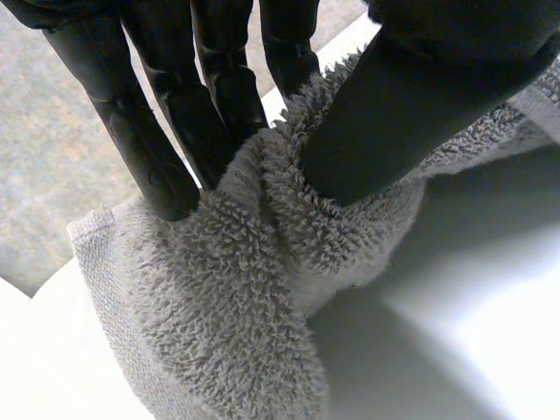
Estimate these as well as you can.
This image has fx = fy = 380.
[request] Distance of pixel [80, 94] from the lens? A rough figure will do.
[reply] Approx. 26 inches.
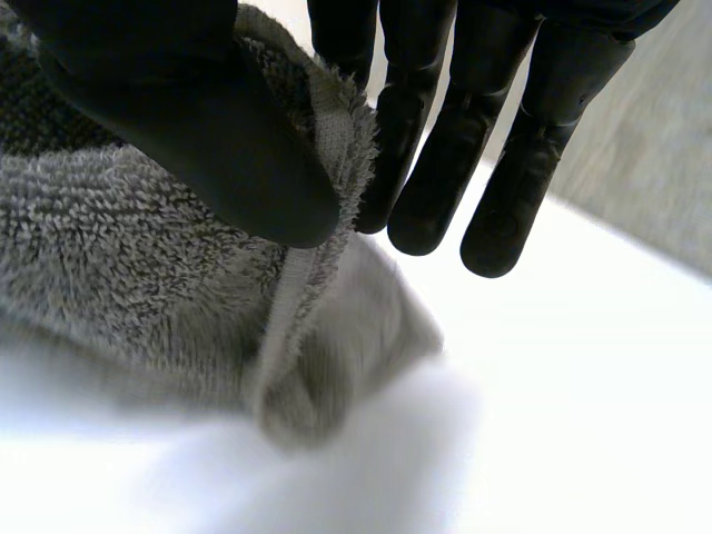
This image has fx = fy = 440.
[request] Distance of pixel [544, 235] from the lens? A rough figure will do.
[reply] Approx. 20 inches.
